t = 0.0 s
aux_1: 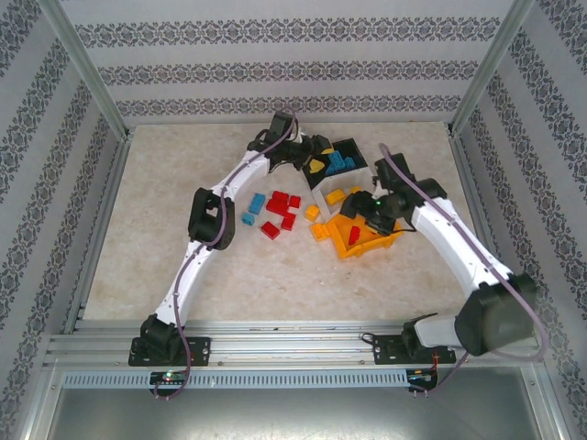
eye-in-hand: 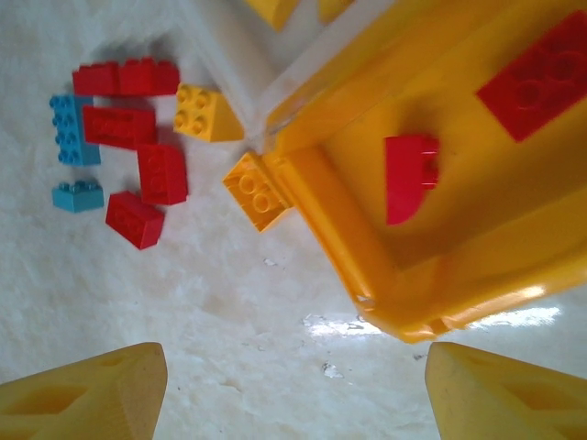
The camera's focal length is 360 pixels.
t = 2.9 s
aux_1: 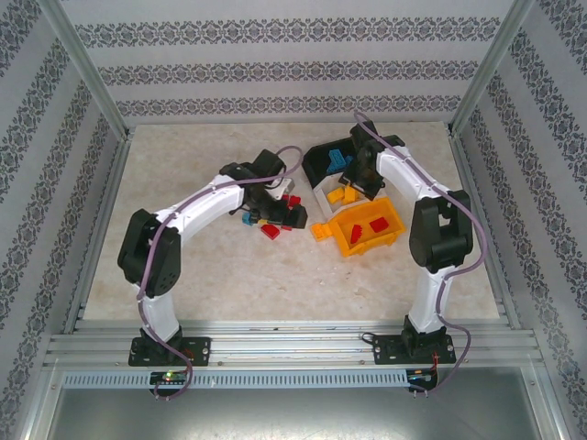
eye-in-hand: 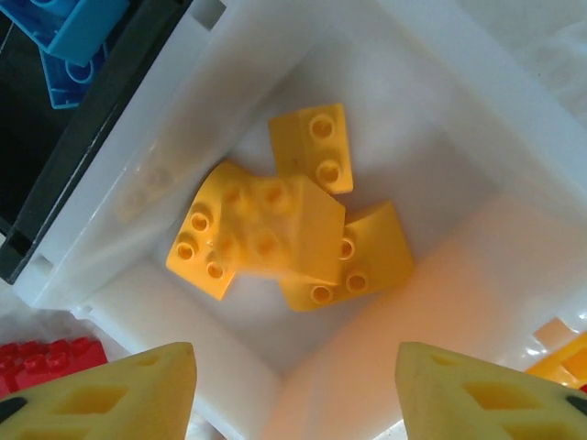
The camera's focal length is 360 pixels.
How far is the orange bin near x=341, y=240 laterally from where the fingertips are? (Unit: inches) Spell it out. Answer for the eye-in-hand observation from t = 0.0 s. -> Right: one inch.
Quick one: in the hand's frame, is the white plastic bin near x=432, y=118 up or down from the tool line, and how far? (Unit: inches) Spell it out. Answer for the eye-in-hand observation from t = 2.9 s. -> Up: two inches.
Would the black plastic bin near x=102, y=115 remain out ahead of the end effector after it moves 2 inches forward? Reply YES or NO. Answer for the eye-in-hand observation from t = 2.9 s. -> NO.
